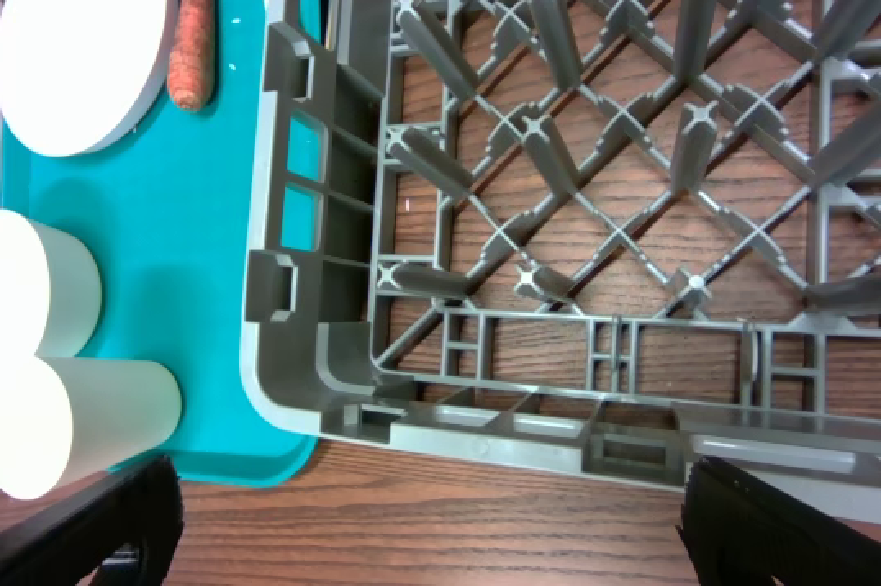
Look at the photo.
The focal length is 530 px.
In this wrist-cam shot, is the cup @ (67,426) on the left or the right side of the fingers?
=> Horizontally, the cup @ (67,426) is offset from the gripper to the left.
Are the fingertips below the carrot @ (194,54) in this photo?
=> Yes.
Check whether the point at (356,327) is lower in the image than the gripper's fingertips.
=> No.
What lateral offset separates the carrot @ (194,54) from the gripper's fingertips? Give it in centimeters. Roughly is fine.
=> Centering the tool tip on the carrot @ (194,54) calls for a sideways translation of 15 centimeters to the left.
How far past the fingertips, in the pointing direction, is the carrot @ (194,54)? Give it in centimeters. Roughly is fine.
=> Looking down the gripper's axis, the fingertips are behind the carrot @ (194,54) by 29 centimeters.
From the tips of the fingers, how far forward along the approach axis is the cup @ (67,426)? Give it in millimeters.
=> The remaining forward travel before the fingers are even with the cup @ (67,426) is 146 millimeters.
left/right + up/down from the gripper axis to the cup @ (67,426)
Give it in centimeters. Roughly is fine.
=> To center the cup @ (67,426) on the tool axis, the gripper moves 19 centimeters to the left and 11 centimeters down.
